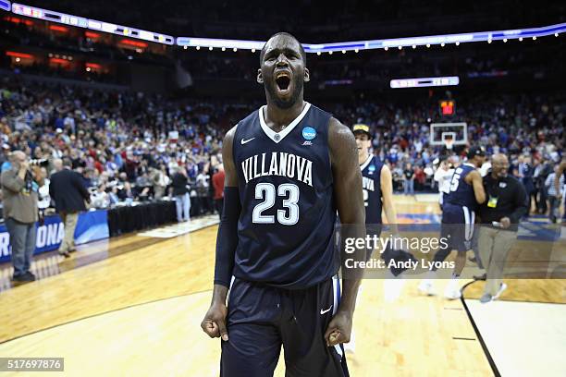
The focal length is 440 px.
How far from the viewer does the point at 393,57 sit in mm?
29016

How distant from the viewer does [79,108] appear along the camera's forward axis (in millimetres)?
19312

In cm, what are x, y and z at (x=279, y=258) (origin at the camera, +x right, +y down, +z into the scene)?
(-1, 27, 171)

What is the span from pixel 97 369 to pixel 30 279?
11.7 ft

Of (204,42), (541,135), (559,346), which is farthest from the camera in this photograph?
(204,42)

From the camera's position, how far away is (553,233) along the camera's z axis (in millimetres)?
5758

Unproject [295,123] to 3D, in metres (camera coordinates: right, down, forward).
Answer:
(0.05, -0.27, 1.80)

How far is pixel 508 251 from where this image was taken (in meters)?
5.18

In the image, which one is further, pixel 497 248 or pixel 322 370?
pixel 497 248

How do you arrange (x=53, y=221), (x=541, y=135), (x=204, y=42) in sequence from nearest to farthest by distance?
(x=53, y=221), (x=541, y=135), (x=204, y=42)

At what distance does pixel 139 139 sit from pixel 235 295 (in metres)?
19.0

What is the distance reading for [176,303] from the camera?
5.37 metres

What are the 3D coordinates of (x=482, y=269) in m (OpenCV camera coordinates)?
(2.50, 1.01, 5.52)

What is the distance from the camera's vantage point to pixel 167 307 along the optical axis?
5.24 metres

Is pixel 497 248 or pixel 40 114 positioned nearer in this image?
pixel 497 248

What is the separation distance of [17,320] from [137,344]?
1752mm

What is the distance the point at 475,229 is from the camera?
5.41 m

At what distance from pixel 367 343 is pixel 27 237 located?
524 centimetres

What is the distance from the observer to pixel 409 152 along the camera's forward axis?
2347 centimetres

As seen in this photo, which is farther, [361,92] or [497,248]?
[361,92]

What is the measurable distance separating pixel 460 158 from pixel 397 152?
14707 millimetres

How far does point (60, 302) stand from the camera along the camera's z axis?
5.49 m

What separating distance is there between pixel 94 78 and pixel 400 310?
75.2 feet
